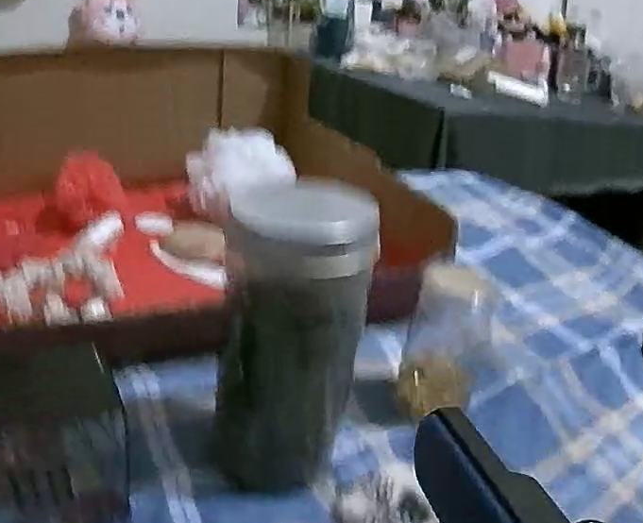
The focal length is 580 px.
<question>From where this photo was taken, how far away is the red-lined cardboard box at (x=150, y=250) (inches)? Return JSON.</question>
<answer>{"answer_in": 16.6}</answer>
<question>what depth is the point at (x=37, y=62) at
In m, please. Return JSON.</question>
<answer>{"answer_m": 0.431}</answer>
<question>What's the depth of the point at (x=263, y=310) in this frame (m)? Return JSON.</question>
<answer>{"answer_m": 0.208}</answer>
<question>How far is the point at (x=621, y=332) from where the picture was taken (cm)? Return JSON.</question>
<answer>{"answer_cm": 40.5}</answer>
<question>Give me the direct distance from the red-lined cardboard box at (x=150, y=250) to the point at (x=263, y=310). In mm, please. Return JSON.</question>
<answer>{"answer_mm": 240}</answer>
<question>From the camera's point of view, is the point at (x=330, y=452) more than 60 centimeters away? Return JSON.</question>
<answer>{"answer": false}</answer>
